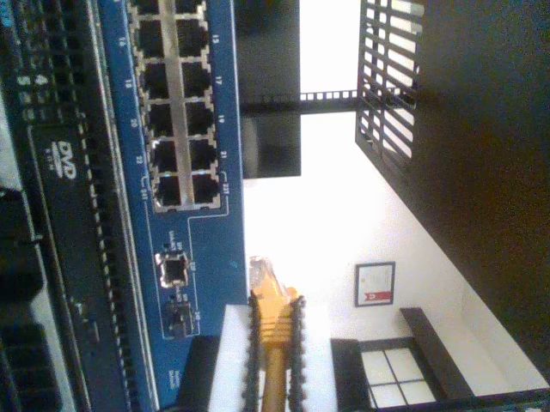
Operator: Estimate the camera's range to the switch at (185,284).
Robot: Approximately 214mm.
Operator: Let me know the depth of the spot at pixel (376,163).
Robot: Approximately 537mm.
Operator: I'm trying to figure out if the spot at pixel (273,211) or the spot at pixel (448,59) is closer to the camera. Which?
Robot: The spot at pixel (448,59).
Operator: What's the difference between how far the spot at pixel (400,257) is and how far the spot at pixel (108,202) is from the camera?
Robot: Approximately 2083mm.
